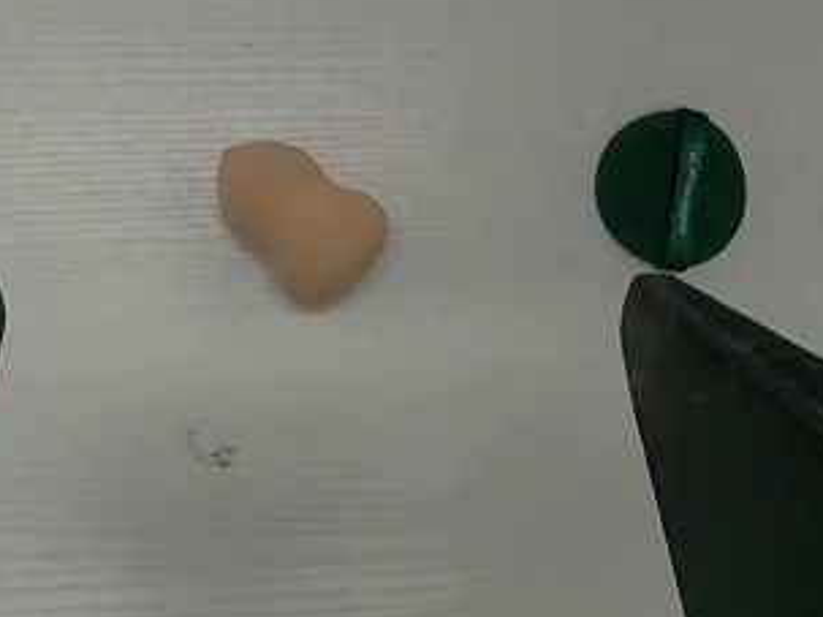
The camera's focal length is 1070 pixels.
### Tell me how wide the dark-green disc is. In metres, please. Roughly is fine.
Approximately 0.05 metres.

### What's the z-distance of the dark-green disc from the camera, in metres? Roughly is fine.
It's 0.35 metres away.

